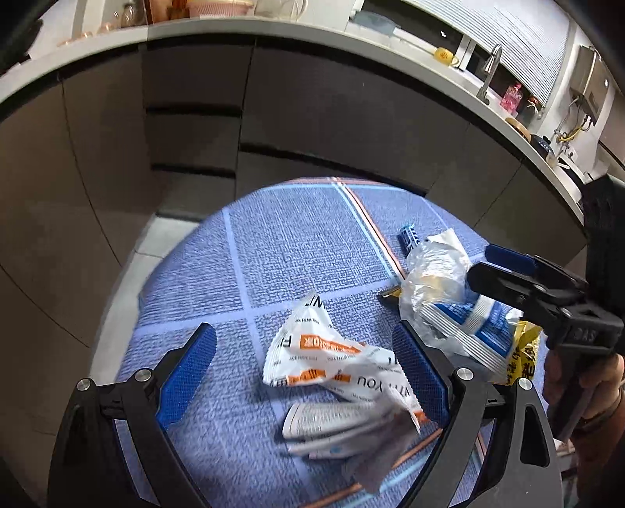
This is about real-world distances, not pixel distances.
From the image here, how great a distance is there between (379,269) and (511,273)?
5.89 inches

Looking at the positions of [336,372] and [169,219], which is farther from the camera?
[169,219]

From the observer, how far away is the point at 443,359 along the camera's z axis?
7.8cm

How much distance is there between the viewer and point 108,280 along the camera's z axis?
0.587 m

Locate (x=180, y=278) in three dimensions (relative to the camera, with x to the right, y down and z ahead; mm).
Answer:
(-106, 13, 181)

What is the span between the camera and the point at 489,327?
5.30 inches

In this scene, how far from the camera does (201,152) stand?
2.257 ft

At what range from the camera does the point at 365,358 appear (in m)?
0.136

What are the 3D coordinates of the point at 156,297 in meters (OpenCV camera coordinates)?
(-0.121, 0.028, 0.165)

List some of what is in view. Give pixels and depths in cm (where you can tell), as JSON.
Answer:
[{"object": "yellow cup", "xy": [445, 55]}, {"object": "faucet", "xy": [490, 70]}, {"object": "white tube", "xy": [332, 422]}, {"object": "yellow packet", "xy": [524, 356]}, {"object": "bag", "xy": [434, 274], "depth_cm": 16.9}, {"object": "blue checked cloth", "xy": [293, 242], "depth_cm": 23.5}]

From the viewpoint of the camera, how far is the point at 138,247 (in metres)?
0.772

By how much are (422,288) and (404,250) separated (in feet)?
0.363

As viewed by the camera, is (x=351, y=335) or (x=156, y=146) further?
(x=156, y=146)

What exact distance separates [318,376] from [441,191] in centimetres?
87.0

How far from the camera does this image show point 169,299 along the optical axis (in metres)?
0.167

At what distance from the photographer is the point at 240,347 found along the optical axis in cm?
16.2

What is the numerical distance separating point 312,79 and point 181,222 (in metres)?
0.767

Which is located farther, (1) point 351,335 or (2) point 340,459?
(1) point 351,335
